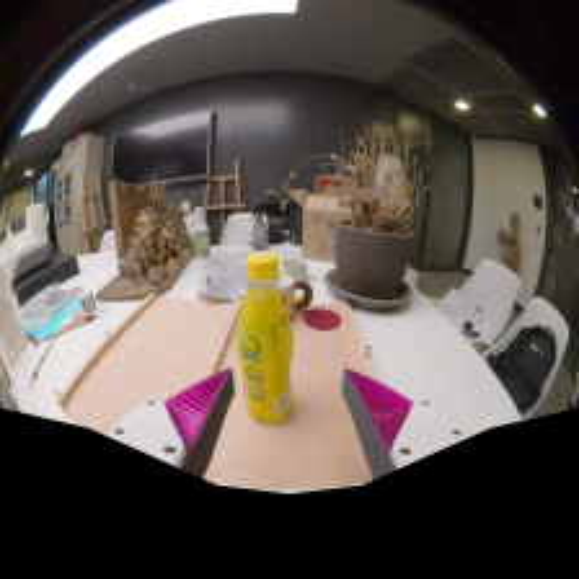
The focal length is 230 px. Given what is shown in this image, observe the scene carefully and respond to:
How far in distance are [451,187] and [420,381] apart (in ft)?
12.643

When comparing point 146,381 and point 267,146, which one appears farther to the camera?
point 267,146

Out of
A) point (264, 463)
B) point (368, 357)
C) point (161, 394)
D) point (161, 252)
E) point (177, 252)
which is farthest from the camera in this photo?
point (177, 252)

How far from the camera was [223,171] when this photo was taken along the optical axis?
231.5 cm

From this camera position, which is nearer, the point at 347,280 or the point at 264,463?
the point at 264,463

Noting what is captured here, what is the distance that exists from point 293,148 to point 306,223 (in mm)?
1912

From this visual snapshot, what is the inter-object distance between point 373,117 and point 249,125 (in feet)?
5.162

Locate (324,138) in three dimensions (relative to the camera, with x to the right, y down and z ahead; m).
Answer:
(0.408, -1.785, 2.229)

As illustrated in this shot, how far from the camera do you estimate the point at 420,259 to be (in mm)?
3219

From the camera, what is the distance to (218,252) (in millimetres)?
994

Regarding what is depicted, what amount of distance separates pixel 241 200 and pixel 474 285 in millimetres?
2451

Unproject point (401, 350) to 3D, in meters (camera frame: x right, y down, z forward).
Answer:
(0.238, 0.131, 0.428)

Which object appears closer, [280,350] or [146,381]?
[280,350]

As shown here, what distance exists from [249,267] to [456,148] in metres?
4.306

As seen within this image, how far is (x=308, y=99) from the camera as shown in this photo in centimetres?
199.3

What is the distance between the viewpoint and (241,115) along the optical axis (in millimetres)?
2033

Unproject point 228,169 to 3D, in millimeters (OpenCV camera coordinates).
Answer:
(-713, -1393, 2308)

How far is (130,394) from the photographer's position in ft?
0.918

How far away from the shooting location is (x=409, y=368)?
375mm

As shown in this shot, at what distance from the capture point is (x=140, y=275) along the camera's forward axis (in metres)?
0.617

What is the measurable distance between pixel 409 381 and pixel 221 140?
2822 mm

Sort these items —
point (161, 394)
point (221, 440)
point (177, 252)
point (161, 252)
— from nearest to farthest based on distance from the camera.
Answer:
point (221, 440) < point (161, 394) < point (161, 252) < point (177, 252)

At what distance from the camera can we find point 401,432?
0.075 meters
